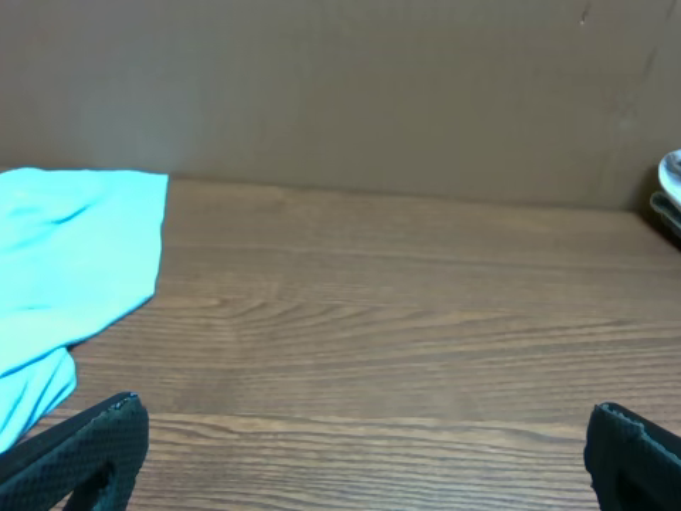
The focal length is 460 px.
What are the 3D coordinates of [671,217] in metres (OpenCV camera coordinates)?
(0.420, -0.048, 0.553)

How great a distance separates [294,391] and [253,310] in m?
0.097

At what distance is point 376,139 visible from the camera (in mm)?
584

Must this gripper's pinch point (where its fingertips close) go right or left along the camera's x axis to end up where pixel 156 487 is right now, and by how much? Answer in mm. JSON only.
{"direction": "left", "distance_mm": 105}

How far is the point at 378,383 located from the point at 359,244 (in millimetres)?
202

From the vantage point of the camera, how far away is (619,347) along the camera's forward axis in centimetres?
37.6

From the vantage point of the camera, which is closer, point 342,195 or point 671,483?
point 671,483

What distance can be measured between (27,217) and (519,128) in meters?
0.555

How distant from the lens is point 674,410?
12.52 inches

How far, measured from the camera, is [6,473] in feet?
0.210

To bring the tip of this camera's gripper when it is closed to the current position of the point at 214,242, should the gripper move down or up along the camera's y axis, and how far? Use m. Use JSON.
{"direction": "up", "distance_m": 0.048}

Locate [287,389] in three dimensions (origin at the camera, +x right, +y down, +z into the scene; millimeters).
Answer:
(-36, 92, 320)

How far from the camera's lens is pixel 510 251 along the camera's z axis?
507mm

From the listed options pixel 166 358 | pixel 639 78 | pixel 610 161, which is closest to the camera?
pixel 166 358

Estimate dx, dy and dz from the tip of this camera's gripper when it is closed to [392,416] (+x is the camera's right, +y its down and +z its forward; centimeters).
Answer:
(2.9, 7.3, 20.8)

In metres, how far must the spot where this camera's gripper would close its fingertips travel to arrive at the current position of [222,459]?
0.209

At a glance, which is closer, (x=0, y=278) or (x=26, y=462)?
(x=26, y=462)

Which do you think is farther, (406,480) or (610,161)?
(610,161)

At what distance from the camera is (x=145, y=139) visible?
1.960 feet

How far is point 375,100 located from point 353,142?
0.060 m

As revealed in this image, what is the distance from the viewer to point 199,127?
0.584m

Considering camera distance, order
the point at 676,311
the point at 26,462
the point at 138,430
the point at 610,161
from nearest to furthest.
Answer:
the point at 26,462
the point at 138,430
the point at 676,311
the point at 610,161

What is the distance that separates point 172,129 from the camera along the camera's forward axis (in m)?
0.588

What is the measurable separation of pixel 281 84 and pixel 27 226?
0.992 ft

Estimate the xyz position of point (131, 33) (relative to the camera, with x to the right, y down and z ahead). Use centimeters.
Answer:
(-23.2, -24.7, 52.5)

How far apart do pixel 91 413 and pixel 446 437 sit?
252 millimetres

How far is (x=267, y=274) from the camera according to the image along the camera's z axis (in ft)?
1.447
